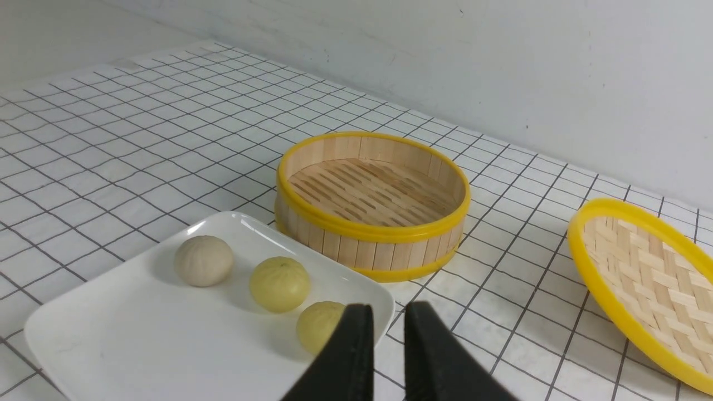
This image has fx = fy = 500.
- Is the horizontal gap from the white plate @ column 142, row 337 to the left edge bigger than half the image width?
- no
- Does dragging the off-white bun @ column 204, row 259 rightward take it away from the middle of the image?
- no
- If the off-white bun were tagged 'large' and the basket @ column 372, row 201 tagged 'small', would the tags be wrong?
- yes
- If a lidar swept both from the same distance, which of the basket @ column 372, row 201 or the off-white bun would it hit with more beams?
- the basket
